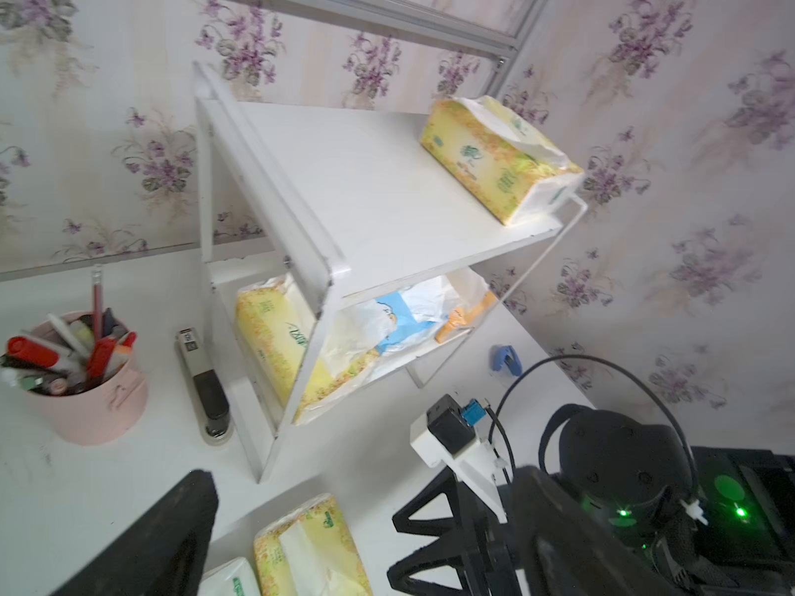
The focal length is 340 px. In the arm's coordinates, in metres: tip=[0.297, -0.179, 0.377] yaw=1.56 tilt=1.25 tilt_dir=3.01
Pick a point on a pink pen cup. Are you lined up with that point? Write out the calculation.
Pink pen cup: pixel (92, 416)
Going straight down, the gripper lands at: (249, 593)
Gap right in the image ≈ -0.188 m
Gap up in the image ≈ 0.121 m
Image right, in the arm's axes = (cos(yaw), sin(yaw)) = (cos(1.56), sin(1.56)) = (0.011, 1.000)
Image up, in the arm's axes = (-sin(yaw), cos(yaw)) = (-1.000, 0.011)
Move = gap right × image right + gap up × image up = -0.188 × (0.011, 1.000) + 0.121 × (-1.000, 0.011) = (-0.123, -0.187) m
Target = tip + move = (0.297, -0.179) + (-0.123, -0.187) = (0.174, -0.366) m
Length of the move = √((-0.123)² + (-0.187)²) = 0.224 m
Lined up (within 0.02 m)? 0.224 ≥ 0.02, so no
